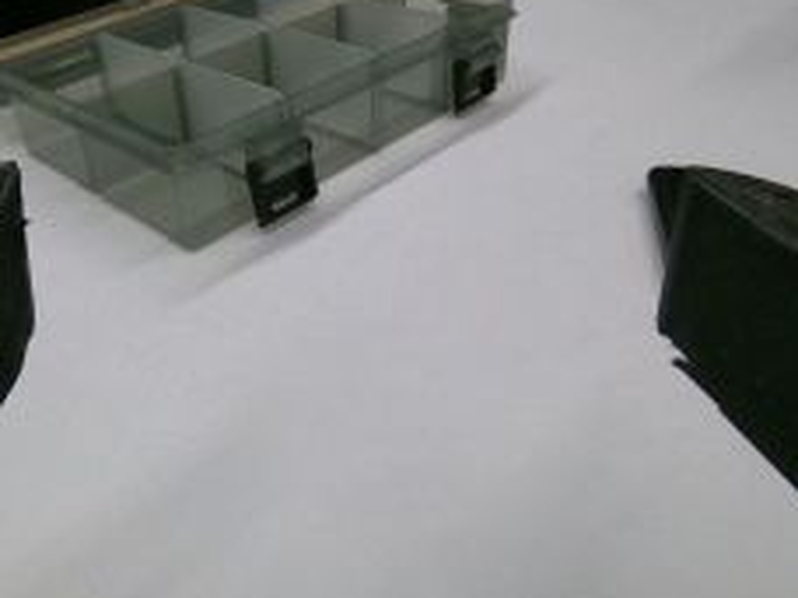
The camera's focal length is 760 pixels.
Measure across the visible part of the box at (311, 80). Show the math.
Real size ≈ 20.9 cm
Endpoints: (43, 160), (506, 22)
Apparent size = sqrt((506 - 43)^2 + (160 - 22)^2) = 483 px
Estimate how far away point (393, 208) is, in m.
0.275
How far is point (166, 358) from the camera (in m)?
0.214
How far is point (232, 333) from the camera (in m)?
0.222
